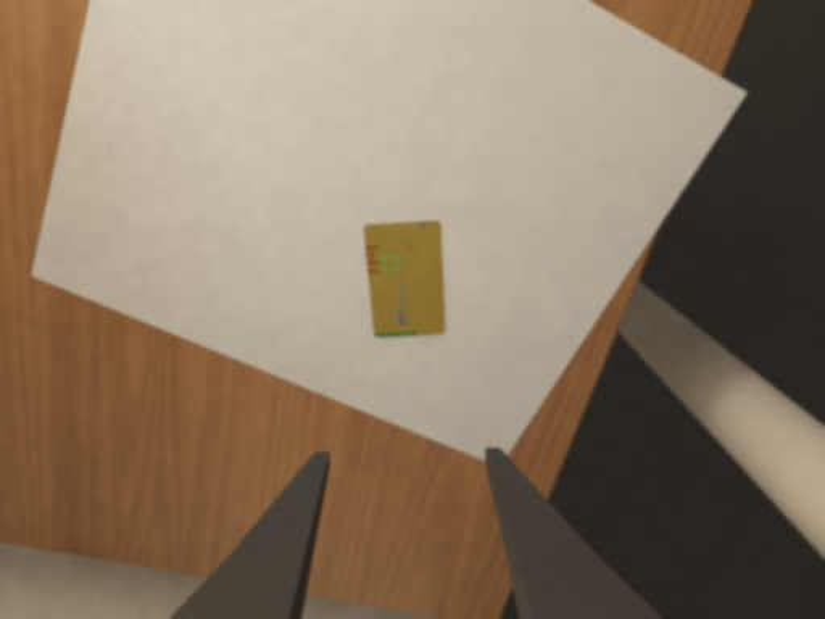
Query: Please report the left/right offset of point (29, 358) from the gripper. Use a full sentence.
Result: The side offset from the fingertips to point (29, 358) works out to 11.4 inches left.
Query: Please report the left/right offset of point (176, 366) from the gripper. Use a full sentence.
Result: The side offset from the fingertips to point (176, 366) works out to 7.0 inches left.
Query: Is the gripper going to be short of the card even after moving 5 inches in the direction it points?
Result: yes
